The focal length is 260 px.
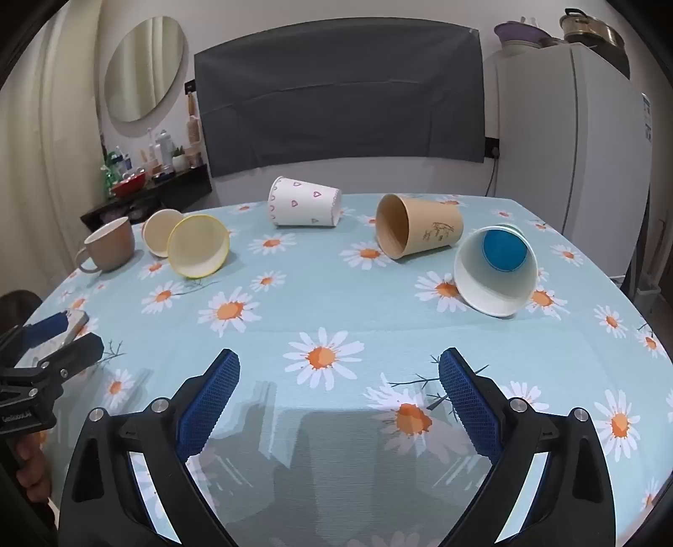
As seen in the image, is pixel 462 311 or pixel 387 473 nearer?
pixel 387 473

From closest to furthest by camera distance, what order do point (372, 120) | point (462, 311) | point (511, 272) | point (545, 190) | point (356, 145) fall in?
point (462, 311)
point (511, 272)
point (545, 190)
point (372, 120)
point (356, 145)

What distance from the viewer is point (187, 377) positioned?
0.163 metres

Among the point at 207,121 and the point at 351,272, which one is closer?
the point at 351,272

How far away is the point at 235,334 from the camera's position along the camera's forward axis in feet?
0.657

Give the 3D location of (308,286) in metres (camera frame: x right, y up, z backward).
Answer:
(-0.026, -0.006, -0.249)

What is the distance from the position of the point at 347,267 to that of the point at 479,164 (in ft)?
3.142

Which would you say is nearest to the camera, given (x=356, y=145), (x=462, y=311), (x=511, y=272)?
(x=462, y=311)

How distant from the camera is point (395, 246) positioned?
297mm

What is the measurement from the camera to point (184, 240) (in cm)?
26.2

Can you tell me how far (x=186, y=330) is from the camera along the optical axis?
20.6 cm

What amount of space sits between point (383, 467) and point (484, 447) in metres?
0.068

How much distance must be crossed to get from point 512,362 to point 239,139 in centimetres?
112.2

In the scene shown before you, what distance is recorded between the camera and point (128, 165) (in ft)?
2.876

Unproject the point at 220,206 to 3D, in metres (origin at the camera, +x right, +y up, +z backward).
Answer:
(-0.533, 0.342, -1.084)

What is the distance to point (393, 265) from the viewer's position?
27.0 cm

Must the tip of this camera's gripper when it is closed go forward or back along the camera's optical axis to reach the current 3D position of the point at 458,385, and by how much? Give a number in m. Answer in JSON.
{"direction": "back", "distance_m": 0.040}

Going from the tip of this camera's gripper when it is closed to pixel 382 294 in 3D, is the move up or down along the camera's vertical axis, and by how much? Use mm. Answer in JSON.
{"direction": "up", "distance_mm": 24}

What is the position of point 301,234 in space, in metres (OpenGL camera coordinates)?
(-0.047, 0.062, -0.353)

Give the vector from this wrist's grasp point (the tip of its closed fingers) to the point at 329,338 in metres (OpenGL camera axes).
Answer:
(-0.006, -0.007, -0.063)

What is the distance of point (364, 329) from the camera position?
197 mm

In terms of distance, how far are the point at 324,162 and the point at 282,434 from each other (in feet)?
3.233

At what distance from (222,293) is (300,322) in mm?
99

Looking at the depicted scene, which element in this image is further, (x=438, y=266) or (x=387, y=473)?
(x=438, y=266)

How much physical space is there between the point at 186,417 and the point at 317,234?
0.306 meters

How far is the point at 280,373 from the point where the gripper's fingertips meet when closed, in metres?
0.060

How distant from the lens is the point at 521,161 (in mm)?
680
